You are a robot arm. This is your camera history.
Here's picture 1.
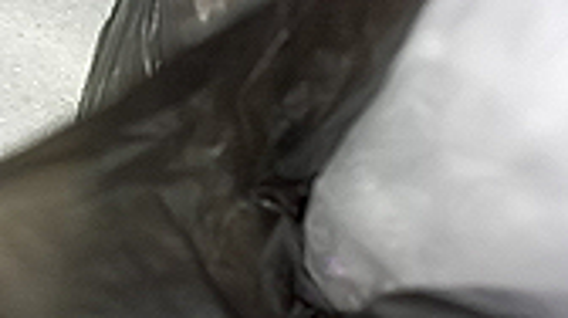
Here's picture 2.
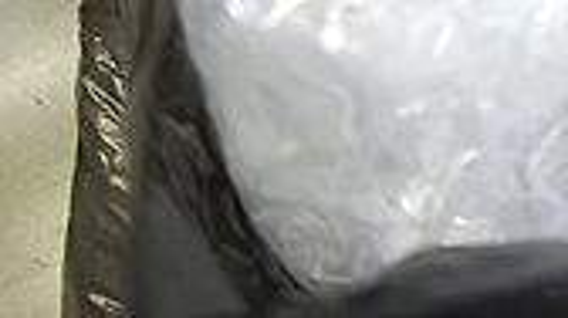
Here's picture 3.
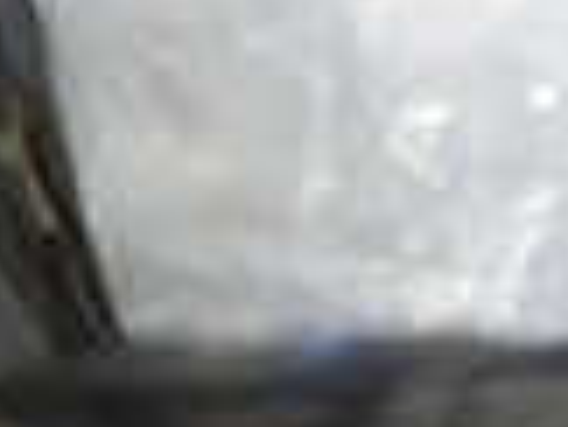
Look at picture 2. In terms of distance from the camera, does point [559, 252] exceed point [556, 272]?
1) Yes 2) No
1
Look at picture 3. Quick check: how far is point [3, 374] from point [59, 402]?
1.3 cm.
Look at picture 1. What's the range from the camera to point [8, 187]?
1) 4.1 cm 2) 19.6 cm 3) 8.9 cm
3
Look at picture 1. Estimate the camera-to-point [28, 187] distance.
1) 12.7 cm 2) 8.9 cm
2
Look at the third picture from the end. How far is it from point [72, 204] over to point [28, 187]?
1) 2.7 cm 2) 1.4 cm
2
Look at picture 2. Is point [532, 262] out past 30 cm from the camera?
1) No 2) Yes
1
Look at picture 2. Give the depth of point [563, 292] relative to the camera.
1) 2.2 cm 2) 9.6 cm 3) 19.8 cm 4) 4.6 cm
2
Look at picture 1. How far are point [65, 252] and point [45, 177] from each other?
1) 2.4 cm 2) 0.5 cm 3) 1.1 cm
1
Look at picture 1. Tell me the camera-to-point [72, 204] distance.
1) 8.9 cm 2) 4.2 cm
1
